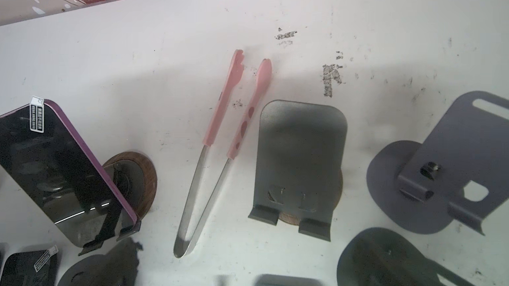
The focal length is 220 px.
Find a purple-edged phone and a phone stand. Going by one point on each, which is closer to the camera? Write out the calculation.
Purple-edged phone: pixel (49, 161), depth ≈ 20.1 cm
Phone stand: pixel (479, 147), depth ≈ 14.9 cm
Depths: 14.9 < 20.1
Closer to the camera: phone stand
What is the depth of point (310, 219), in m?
0.188
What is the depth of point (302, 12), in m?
0.334
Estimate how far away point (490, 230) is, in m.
0.203
